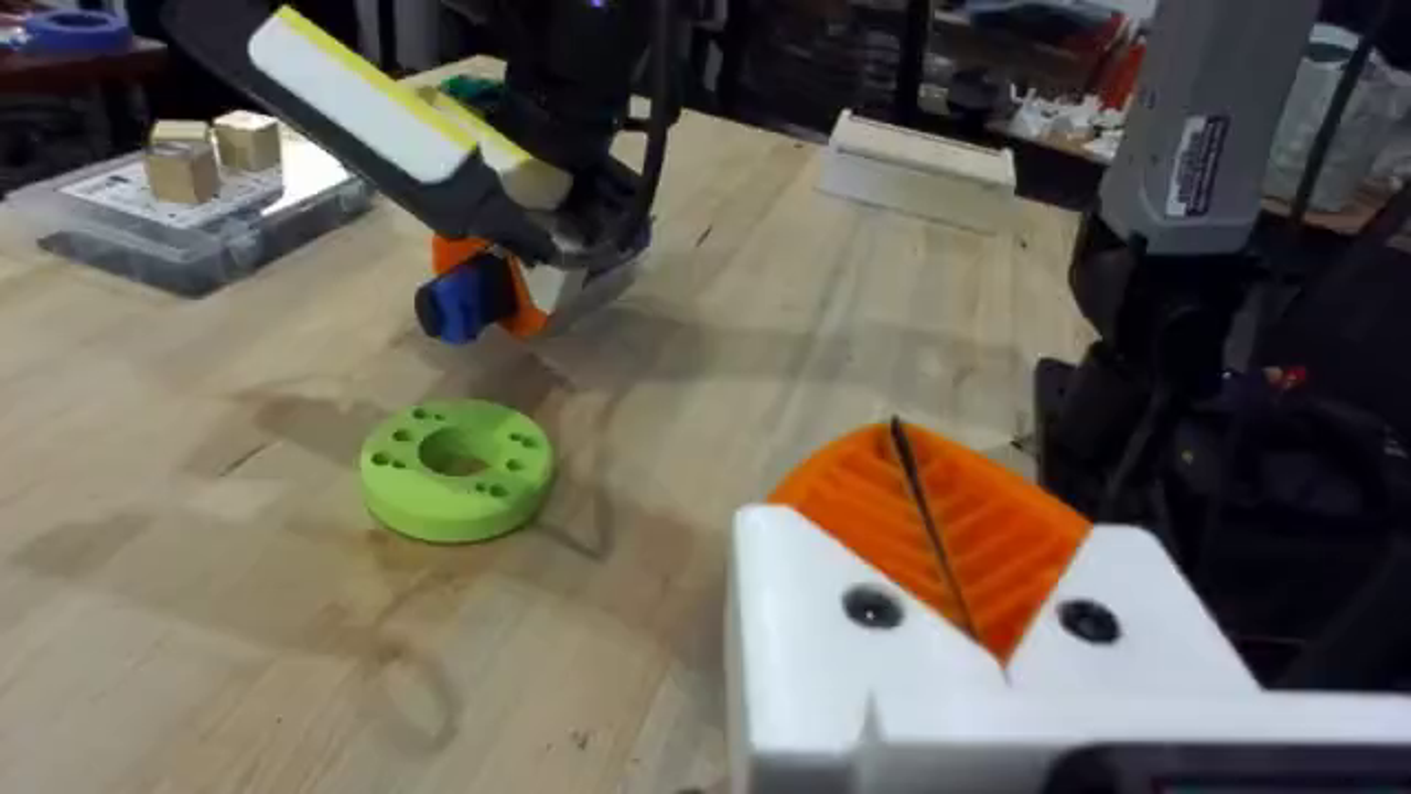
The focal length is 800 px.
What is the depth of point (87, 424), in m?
0.393
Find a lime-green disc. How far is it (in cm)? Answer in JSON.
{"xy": [457, 455], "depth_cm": 41.0}
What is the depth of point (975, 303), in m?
0.682
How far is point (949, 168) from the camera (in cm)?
82.4
